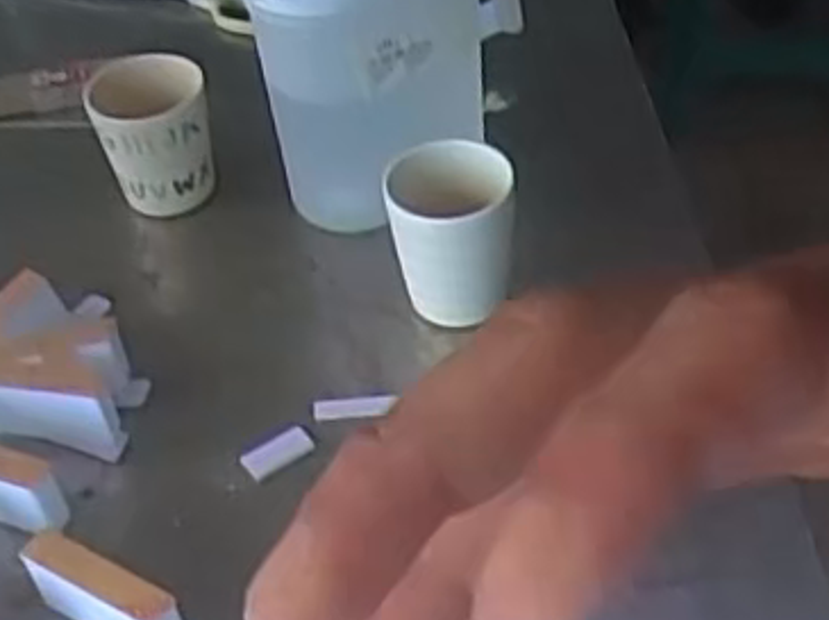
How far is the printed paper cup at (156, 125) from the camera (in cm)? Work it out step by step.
Endpoints: (148, 53), (148, 216)
Real span ≈ 10.8 cm
Span in pixels = 216 − 53 = 163 px
Focal length ≈ 1310 px
Distance = focal length × real span / span in pixels = 1310 × 10.8 / 163 = 86.8 cm
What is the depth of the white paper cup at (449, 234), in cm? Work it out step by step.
Endpoints: (450, 139), (450, 329)
Real span ≈ 10.9 cm
Span in pixels = 329 − 139 = 190 px
Distance = focal length × real span / span in pixels = 1310 × 10.9 / 190 = 75.2 cm
